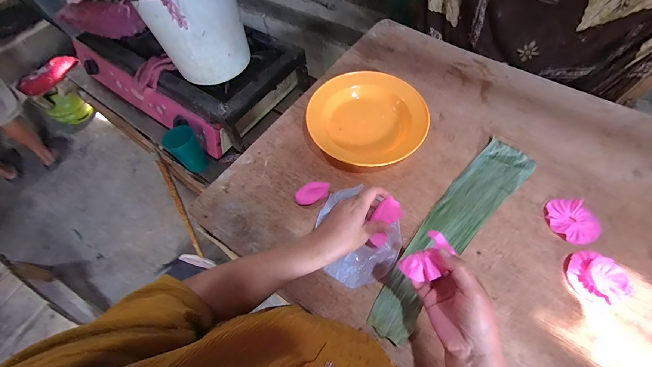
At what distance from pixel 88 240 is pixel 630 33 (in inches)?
86.74

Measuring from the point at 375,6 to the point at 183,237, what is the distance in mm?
1376

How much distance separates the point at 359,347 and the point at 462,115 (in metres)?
0.461

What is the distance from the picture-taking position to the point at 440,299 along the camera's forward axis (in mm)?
342

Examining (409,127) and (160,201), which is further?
(160,201)

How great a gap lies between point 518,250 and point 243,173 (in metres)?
0.467

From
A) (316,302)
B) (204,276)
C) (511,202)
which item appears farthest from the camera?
(511,202)

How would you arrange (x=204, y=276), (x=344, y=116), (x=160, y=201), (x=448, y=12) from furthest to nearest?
(x=160, y=201) → (x=448, y=12) → (x=344, y=116) → (x=204, y=276)

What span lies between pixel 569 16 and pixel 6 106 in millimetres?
2167

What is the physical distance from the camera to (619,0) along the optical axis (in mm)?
474

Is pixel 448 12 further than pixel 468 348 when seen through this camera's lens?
Yes

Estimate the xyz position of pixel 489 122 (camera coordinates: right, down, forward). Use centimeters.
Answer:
(31.4, -11.8, 55.4)

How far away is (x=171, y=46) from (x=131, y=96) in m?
0.348

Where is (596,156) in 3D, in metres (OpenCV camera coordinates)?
(0.475, -0.047, 0.506)

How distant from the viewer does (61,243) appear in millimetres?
1582

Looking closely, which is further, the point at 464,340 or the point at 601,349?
the point at 601,349

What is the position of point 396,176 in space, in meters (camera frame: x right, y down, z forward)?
(0.123, -0.013, 0.507)

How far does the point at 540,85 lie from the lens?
1.962 feet

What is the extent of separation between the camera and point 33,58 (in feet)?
5.989

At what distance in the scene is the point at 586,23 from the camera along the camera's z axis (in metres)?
0.518

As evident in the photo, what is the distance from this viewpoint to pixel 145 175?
5.878 feet

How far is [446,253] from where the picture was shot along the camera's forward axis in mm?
316

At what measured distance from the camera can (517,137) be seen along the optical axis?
534mm
